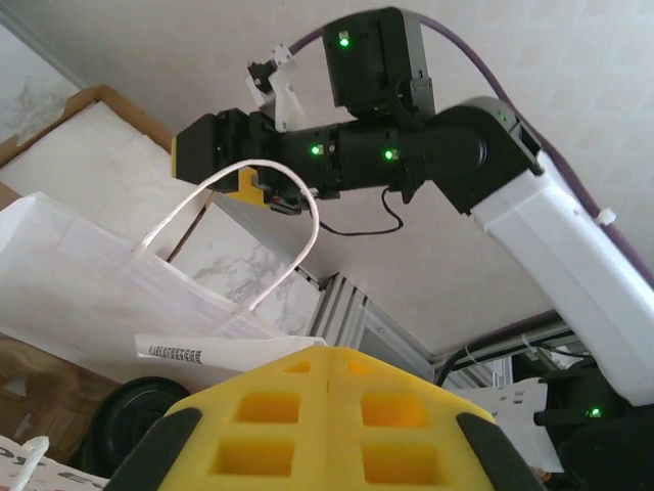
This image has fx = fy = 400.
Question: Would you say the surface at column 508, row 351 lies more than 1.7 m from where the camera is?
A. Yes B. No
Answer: B

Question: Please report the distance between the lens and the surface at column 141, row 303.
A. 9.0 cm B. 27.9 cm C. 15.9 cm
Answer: B

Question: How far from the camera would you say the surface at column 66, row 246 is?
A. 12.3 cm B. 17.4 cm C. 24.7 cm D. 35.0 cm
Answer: C

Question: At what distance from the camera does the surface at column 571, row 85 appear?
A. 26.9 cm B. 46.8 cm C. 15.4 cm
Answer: B

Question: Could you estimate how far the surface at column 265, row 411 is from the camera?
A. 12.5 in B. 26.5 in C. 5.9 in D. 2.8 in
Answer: D

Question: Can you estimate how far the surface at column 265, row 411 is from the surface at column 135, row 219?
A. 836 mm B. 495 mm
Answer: B

